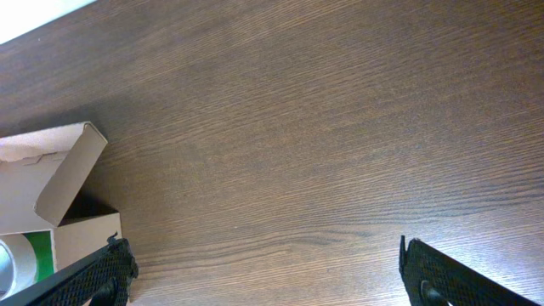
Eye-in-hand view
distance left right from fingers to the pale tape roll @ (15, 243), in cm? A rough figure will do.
left: 33 cm
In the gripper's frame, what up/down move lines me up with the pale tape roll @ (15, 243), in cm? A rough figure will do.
down: 18 cm
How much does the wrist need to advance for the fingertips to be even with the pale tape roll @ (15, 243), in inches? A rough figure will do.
about 8 in
